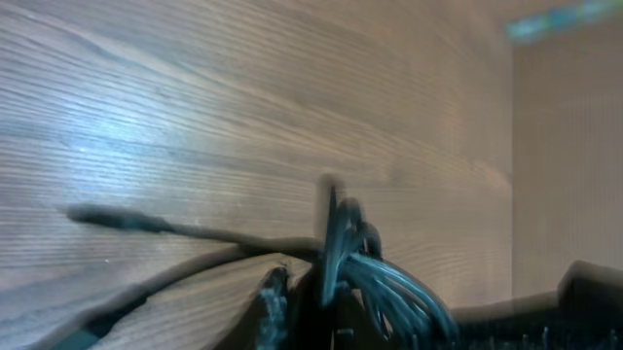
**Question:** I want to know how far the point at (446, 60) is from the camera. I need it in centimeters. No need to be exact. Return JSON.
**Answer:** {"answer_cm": 59}

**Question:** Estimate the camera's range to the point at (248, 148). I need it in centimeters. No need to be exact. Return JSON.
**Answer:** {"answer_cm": 30}

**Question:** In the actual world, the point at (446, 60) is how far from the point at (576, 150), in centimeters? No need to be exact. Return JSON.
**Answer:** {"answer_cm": 42}

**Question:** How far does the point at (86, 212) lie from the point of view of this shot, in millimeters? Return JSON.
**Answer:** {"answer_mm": 217}

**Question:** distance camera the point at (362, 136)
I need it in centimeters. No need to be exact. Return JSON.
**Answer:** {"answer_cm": 42}

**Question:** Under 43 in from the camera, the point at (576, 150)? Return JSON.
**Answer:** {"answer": true}

